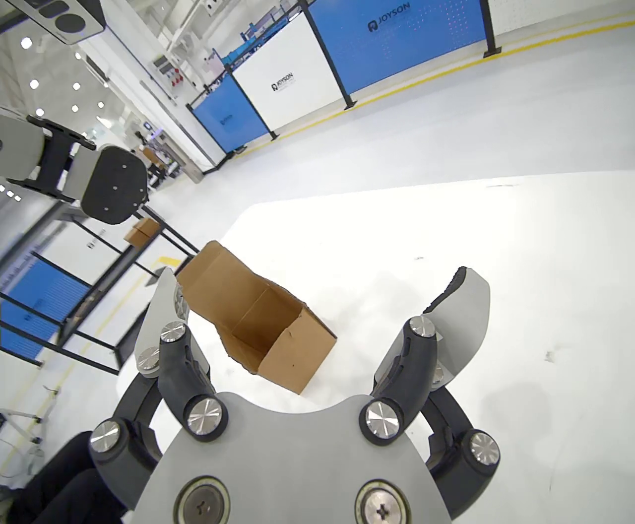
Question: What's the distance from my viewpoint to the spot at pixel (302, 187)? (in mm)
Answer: 2248mm.

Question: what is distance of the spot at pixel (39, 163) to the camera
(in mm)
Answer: 152mm.

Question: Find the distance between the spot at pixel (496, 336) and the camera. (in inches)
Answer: 8.4in.

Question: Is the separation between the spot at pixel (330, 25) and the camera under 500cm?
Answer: Yes.

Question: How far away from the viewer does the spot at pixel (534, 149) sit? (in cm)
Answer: 111.5cm.

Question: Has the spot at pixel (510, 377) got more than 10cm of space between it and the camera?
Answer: Yes.

